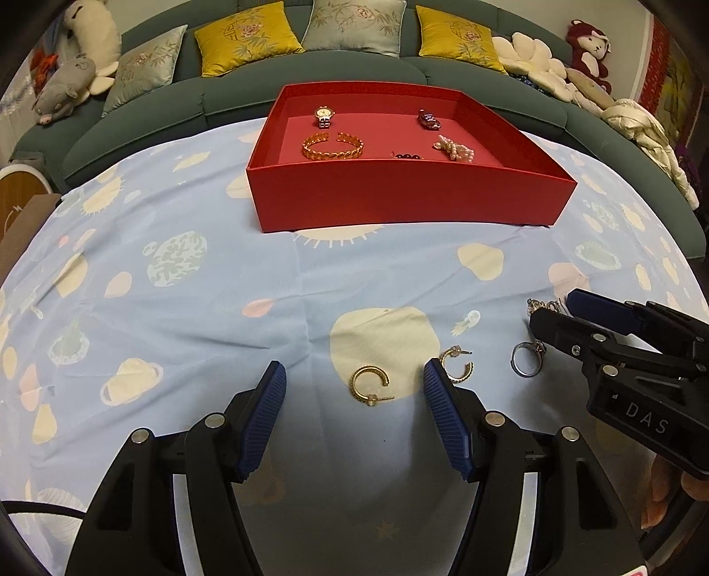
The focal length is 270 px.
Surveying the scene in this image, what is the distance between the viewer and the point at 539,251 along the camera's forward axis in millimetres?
173

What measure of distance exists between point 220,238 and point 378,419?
5.89 inches

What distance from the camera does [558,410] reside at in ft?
0.36

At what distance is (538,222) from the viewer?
187 mm

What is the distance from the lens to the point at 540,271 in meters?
0.16

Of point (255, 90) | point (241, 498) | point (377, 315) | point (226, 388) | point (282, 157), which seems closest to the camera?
point (241, 498)

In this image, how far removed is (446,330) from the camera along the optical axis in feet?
0.44

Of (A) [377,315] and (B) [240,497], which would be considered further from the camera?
(A) [377,315]

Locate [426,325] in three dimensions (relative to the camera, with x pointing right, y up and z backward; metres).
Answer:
(0.036, -0.014, -0.136)

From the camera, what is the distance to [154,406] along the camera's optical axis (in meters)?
0.10

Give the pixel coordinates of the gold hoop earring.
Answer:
[370,384]

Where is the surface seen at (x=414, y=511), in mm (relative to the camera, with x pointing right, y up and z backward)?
(24, -89, -87)

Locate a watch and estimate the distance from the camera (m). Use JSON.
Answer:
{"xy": [323, 116], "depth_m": 0.260}

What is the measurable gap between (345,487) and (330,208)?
0.486 feet

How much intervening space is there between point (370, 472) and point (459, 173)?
165 millimetres

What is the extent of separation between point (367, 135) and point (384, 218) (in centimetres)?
15.2

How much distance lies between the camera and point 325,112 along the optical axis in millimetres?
264

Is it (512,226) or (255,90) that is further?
(255,90)

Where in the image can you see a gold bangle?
[332,146]

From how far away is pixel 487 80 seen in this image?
0.68 metres
